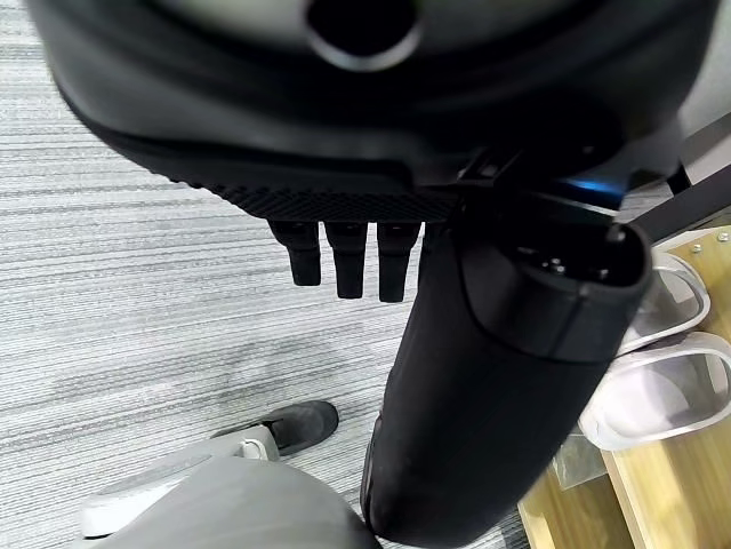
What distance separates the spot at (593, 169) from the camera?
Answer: Maybe 5.4 centimetres.
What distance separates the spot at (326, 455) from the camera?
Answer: Maybe 52.4 centimetres.
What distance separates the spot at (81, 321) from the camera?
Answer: Maybe 50.0 centimetres.
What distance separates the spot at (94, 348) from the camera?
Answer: Maybe 49.7 centimetres.
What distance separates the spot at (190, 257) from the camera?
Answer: Maybe 55.1 centimetres.
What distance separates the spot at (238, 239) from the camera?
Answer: Maybe 57.5 centimetres.
